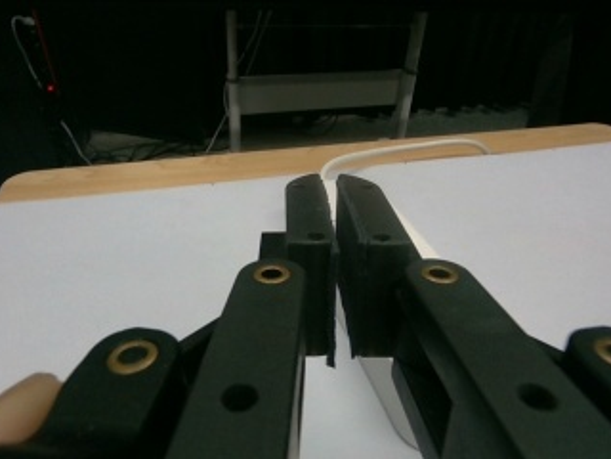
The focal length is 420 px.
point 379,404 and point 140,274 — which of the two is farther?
point 140,274

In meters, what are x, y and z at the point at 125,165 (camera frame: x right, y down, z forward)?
(-0.201, -0.071, 0.458)

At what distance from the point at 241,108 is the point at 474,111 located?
1519 mm

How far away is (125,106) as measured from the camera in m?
1.827

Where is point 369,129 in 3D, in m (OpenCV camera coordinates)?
(0.331, -0.521, 2.161)

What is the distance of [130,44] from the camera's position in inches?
66.82

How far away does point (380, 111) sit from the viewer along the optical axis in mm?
2154

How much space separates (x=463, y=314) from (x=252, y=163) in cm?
42.3

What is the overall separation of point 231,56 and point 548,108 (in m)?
1.212

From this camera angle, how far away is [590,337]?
61 millimetres

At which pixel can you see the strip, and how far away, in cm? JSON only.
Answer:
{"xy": [388, 404], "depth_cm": 20.7}

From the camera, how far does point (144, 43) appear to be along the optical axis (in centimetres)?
169.8

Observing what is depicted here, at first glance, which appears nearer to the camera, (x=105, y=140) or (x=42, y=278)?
(x=42, y=278)

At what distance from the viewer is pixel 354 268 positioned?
0.273 ft

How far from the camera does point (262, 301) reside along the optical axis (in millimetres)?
68

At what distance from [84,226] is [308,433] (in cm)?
24.2

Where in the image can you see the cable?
(401,148)

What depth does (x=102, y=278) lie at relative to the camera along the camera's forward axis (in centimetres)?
28.1

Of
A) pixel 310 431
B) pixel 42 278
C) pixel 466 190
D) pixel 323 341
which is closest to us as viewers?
pixel 323 341
